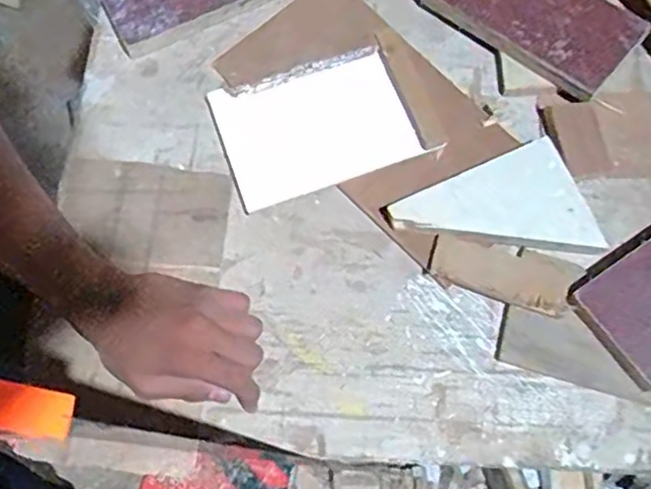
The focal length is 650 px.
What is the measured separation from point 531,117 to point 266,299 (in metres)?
0.29

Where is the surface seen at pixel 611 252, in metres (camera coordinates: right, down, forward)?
(0.237, 0.007, 0.534)

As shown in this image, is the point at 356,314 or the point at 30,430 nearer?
the point at 30,430

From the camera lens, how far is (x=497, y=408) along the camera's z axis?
50.7 cm

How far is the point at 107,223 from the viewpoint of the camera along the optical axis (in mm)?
582

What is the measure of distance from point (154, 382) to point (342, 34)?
358 mm

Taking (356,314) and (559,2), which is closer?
(356,314)

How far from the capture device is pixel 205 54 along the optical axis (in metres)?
0.65

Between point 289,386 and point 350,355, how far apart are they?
2.16 inches

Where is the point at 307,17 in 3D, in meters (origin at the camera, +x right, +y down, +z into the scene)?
(-0.018, -0.224, 0.643)

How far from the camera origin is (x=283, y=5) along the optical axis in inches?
25.94

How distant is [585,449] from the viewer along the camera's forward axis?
49.2 centimetres

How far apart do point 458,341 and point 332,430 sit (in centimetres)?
12.4

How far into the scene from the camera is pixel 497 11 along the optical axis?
0.61 metres

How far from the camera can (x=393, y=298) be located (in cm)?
54.5

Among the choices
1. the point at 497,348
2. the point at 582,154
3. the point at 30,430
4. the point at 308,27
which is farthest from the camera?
the point at 308,27

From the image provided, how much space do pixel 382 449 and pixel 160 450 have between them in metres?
0.17

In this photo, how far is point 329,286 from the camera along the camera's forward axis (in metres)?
0.55

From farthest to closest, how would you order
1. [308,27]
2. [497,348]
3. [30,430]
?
[308,27] > [497,348] > [30,430]

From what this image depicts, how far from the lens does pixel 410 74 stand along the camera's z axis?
60.9cm

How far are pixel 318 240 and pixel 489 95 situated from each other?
0.706 feet

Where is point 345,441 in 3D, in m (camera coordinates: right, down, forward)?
(0.015, 0.153, 0.502)
